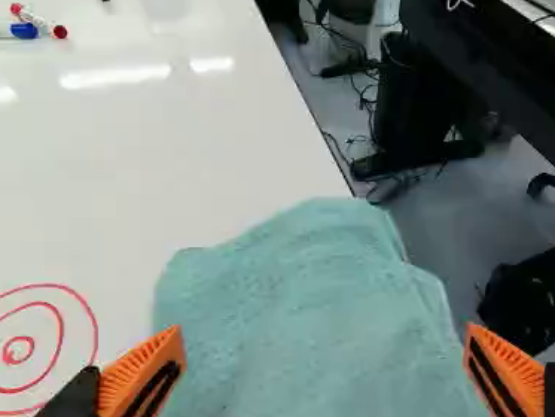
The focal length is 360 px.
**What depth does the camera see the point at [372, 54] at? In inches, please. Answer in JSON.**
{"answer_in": 81.2}

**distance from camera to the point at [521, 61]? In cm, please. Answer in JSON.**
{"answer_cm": 56.3}

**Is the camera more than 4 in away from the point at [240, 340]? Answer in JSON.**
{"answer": true}

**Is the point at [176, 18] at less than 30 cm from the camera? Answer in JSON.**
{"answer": false}

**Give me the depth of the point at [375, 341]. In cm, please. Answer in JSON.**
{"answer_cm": 18.0}

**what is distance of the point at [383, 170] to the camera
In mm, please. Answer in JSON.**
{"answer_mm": 1413}

